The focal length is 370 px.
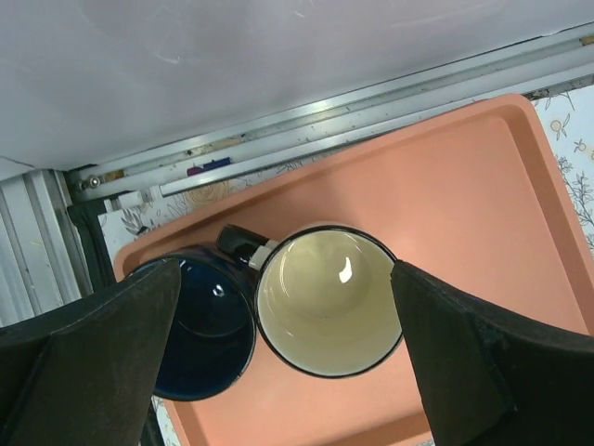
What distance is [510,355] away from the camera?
7.0 centimetres

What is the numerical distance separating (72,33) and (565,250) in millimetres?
336

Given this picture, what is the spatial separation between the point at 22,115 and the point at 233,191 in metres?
0.148

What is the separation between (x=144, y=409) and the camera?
0.372 ft

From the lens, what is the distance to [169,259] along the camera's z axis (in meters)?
0.139

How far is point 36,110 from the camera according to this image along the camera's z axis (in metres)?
0.206

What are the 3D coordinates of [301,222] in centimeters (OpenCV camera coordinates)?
(0.9, -0.3, 28.6)

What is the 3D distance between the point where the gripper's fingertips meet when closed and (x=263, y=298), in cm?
7.1

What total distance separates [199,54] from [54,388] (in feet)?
0.565

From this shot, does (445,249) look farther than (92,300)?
Yes

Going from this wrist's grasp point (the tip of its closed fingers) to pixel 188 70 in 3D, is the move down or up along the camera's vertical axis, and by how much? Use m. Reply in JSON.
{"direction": "up", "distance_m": 0.107}

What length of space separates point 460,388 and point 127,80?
210 mm

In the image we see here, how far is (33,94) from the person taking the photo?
0.187 meters

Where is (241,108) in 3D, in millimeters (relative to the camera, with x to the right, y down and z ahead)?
(-39, -97, 299)

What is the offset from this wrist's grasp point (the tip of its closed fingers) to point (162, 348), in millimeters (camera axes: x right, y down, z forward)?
(-44, 26, -20)

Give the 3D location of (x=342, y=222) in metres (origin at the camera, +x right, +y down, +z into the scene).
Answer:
(0.041, -0.003, 0.285)

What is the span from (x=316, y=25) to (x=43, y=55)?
0.131m

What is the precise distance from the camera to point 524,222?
0.280 meters

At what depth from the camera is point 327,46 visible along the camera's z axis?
22.4 cm

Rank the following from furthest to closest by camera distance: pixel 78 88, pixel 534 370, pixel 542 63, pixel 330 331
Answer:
pixel 542 63, pixel 330 331, pixel 78 88, pixel 534 370

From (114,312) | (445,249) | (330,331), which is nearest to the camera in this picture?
(114,312)

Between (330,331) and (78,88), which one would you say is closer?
(78,88)

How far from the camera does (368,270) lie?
0.908ft

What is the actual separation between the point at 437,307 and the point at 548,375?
4.4 centimetres

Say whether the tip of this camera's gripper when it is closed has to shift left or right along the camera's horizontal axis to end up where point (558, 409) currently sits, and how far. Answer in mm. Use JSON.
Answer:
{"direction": "right", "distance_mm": 46}

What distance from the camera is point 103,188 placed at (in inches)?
14.10

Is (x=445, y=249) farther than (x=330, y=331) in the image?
Yes
